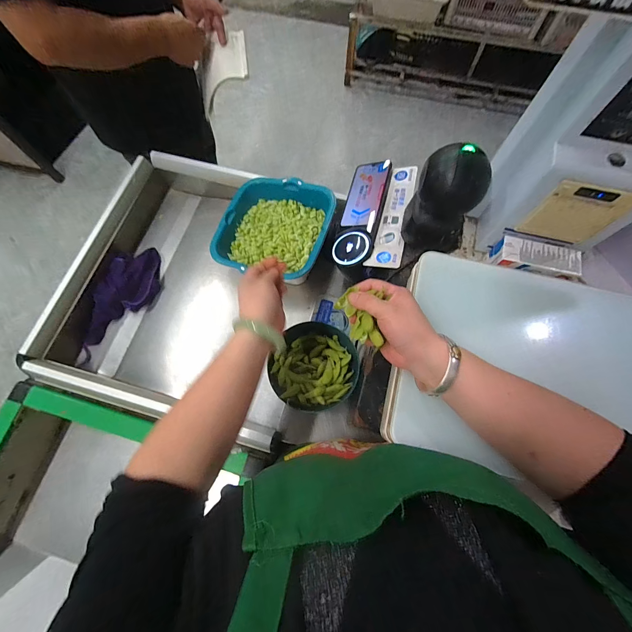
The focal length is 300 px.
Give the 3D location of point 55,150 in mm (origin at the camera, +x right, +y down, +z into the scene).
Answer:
(-1505, -951, 1756)

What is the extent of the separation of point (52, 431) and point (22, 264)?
1535mm

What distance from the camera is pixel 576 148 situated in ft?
1.103

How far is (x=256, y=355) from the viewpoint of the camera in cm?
36.2

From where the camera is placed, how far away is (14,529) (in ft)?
2.069

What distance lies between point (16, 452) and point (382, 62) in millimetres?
2714

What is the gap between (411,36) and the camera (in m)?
1.979

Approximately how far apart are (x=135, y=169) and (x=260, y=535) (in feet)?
2.643

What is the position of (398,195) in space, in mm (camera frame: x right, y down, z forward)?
(159, -232, 588)

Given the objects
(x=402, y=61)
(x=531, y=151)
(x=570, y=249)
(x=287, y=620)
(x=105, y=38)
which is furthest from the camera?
(x=402, y=61)

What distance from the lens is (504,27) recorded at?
1.746m

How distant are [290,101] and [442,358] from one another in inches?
92.79

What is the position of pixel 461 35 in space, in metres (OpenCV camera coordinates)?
(0.889, -1.705, 1.875)

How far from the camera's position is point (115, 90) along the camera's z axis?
2.550ft

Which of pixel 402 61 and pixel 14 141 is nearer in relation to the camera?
pixel 14 141

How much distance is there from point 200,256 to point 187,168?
0.680ft

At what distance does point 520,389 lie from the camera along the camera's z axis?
0.290 m

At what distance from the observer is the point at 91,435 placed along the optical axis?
67.1cm

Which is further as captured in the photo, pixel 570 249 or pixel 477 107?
pixel 477 107

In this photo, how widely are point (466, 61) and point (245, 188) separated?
7.275 feet

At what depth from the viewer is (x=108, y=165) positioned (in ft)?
6.301

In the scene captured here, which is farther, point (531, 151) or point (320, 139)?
point (320, 139)

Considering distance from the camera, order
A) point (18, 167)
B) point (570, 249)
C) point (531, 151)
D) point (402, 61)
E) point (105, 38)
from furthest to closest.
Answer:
point (402, 61) > point (18, 167) > point (105, 38) > point (570, 249) > point (531, 151)
